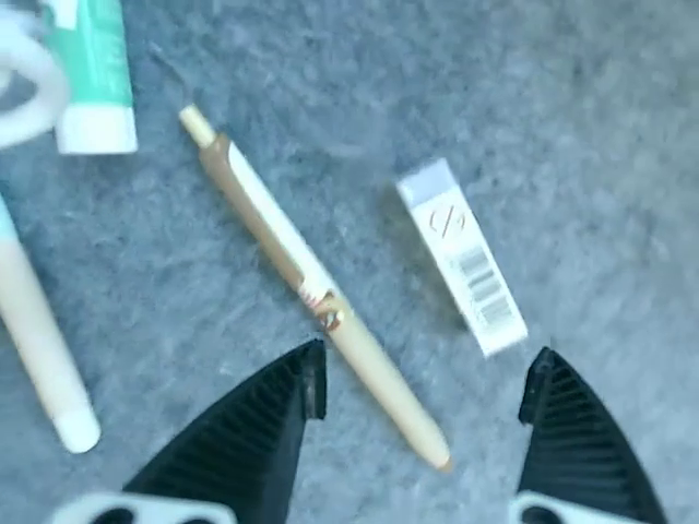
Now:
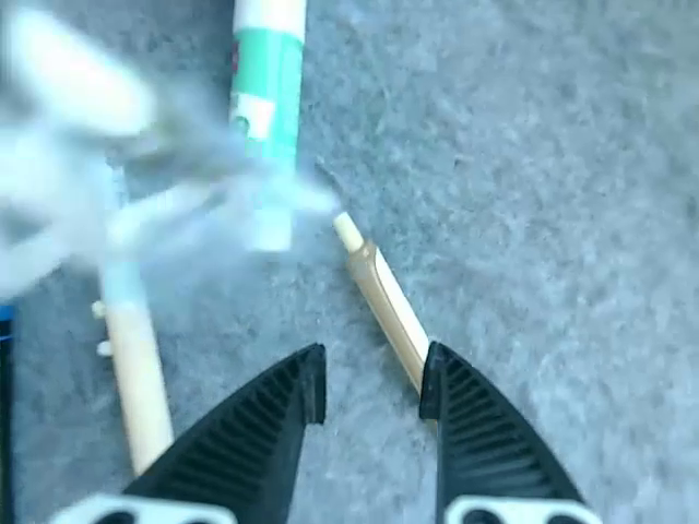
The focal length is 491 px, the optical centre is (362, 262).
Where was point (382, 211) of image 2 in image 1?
[234, 99]
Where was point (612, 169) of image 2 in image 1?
[485, 30]
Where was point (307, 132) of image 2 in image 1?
[138, 19]
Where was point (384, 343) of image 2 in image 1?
[255, 242]
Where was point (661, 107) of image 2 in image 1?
out of view
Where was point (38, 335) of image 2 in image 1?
out of view
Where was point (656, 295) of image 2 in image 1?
[540, 169]
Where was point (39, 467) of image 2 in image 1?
out of view
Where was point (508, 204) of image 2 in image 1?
[372, 85]
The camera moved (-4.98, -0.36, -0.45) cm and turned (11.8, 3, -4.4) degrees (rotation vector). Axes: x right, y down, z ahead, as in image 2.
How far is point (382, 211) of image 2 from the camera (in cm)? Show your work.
Same point in image 1: (234, 99)
Lens distortion: small
With the camera's turn undone = (234, 99) rotated by (-11.8, -3, 4.4) degrees = (222, 194)
Disparity in x = 222 - 382 = -160 px
Pixels from centre = 222 - 362 = -140 px
Depth = (focal length * move right - pixels from centre * move ahead) / disparity = (491 * (-4.98) - (-140) * (-0.45)) / (-160) = (-2445.18 - 63) / (-160) = -2508.18 / (-160) = 15.7 cm
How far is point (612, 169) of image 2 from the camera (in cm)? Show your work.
Same point in image 1: (485, 30)
Lens distortion: small
With the camera's turn undone = (485, 30) rotated by (-11.8, -3, 4.4) degrees = (463, 154)
Disparity in x = 463 - 612 = -149 px
Pixels from centre = 463 - 362 = 101 px
Depth = (focal length * move right - pixels from centre * move ahead) / disparity = (491 * (-4.98) - 101 * (-0.45)) / (-149) = (-2445.18 - (-45.45)) / (-149) = -2399.73 / (-149) = 16.1 cm
